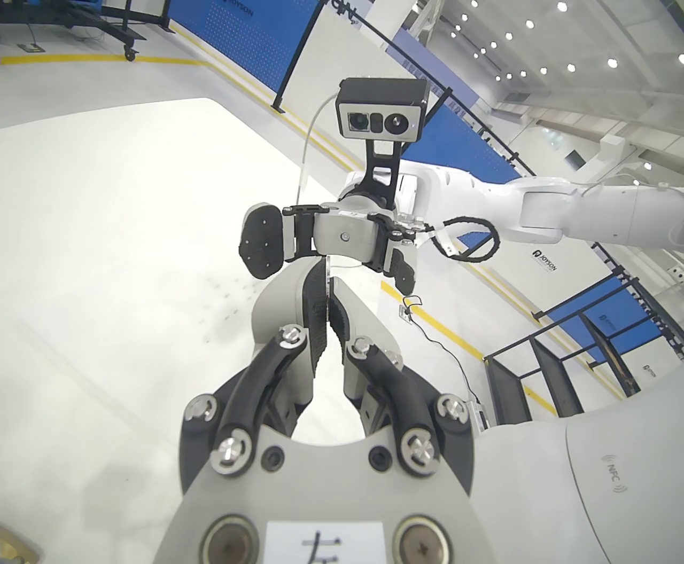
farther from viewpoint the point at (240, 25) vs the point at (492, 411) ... the point at (240, 25)
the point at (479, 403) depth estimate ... 1.68 m
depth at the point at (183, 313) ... 0.28 m
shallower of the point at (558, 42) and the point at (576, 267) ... the point at (576, 267)
